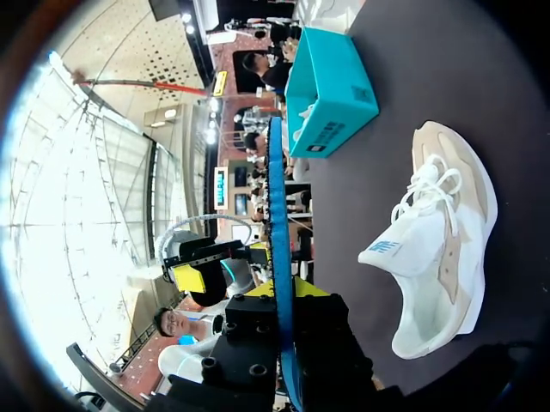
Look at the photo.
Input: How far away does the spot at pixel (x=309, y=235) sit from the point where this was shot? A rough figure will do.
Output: The depth is 2.55 meters.
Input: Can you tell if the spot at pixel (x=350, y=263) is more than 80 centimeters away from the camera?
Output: No
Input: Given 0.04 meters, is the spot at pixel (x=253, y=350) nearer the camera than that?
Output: No
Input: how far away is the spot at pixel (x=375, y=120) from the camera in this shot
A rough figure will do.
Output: The depth is 0.33 meters.
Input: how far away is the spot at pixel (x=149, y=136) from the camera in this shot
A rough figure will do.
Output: Maybe 4.68 meters.
